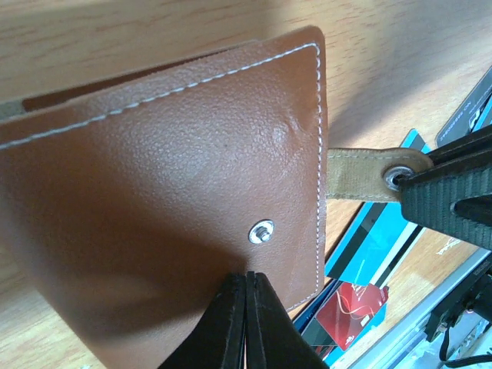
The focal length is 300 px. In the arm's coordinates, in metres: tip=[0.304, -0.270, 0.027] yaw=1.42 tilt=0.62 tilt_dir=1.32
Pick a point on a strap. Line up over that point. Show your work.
Strap: pixel (356, 169)
Going straight down, the gripper lands at: (243, 285)
Error right in the image ≈ 0.044 m
Error up in the image ≈ 0.031 m
Image right, in the arm's axes = (cos(yaw), sin(yaw)) = (cos(1.42), sin(1.42)) = (0.150, 0.989)
Image up, in the arm's axes = (-sin(yaw), cos(yaw)) = (-0.989, 0.150)
Move = error right × image right + error up × image up = 0.044 × (0.150, 0.989) + 0.031 × (-0.989, 0.150) = (-0.024, 0.048) m
Target = tip + move = (0.304, -0.270) + (-0.024, 0.048) = (0.280, -0.222) m
Distance to move = √((-0.024)² + 0.048²) = 0.054 m
Lined up to begin with (within 0.02 m)? 0.054 ≥ 0.02, so no
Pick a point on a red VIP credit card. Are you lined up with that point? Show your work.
Red VIP credit card: pixel (347, 311)
Going straight down, the gripper lands at: (243, 285)
Error right in the image ≈ 0.089 m
Error up in the image ≈ -0.091 m
Image right, in the arm's axes = (cos(yaw), sin(yaw)) = (cos(1.42), sin(1.42)) = (0.150, 0.989)
Image up, in the arm's axes = (-sin(yaw), cos(yaw)) = (-0.989, 0.150)
Move = error right × image right + error up × image up = 0.089 × (0.150, 0.989) + (-0.091) × (-0.989, 0.150) = (0.103, 0.074) m
Target = tip + move = (0.304, -0.270) + (0.103, 0.074) = (0.407, -0.196) m
Distance to move = √(0.103² + 0.074²) = 0.127 m
Lined up (within 0.02 m)? 0.127 ≥ 0.02, so no
